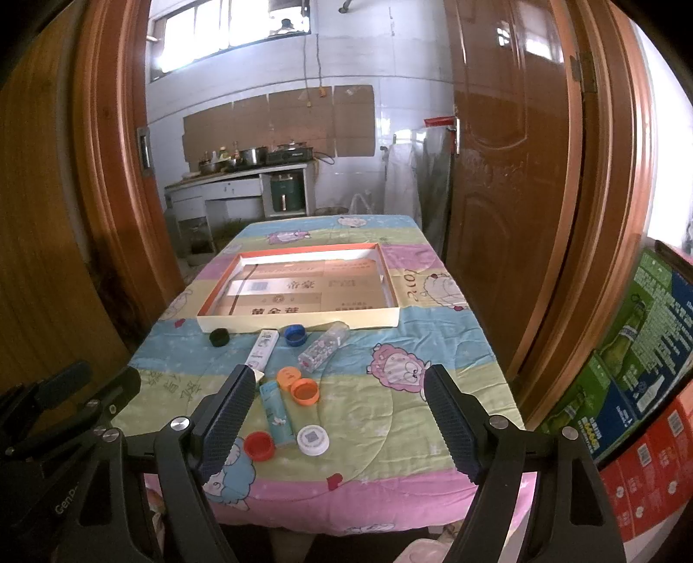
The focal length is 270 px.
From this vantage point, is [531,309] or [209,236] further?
[209,236]

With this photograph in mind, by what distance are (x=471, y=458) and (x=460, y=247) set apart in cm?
119.8

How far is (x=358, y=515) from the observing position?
168 mm

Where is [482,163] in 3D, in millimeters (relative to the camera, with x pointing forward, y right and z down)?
(778, 504, -479)

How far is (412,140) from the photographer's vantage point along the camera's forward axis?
1.950 metres

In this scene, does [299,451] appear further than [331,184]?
No

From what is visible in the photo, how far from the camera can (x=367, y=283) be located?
0.462 meters

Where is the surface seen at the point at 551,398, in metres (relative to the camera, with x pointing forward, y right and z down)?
(0.492, 0.537, 0.260)

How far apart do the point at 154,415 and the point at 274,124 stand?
92.78 inches

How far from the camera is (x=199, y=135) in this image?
1.922 meters

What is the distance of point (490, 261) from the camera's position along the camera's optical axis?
810mm

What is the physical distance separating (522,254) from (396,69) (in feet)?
6.769

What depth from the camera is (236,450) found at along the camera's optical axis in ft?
0.727

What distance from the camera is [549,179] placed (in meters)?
0.418

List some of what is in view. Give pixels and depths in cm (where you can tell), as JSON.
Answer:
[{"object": "black cap", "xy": [219, 337], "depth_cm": 35.5}, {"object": "white cap", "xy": [313, 440], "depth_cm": 22.3}, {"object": "red cap", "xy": [259, 446], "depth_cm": 22.0}, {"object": "clear bottle", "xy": [324, 347]}, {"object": "blue cap", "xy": [296, 334], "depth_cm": 36.1}, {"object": "light-blue tube", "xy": [275, 412], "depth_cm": 25.2}]

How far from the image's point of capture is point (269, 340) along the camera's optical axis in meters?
0.347

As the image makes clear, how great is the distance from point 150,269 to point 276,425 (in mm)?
376

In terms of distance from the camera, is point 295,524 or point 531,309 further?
point 531,309
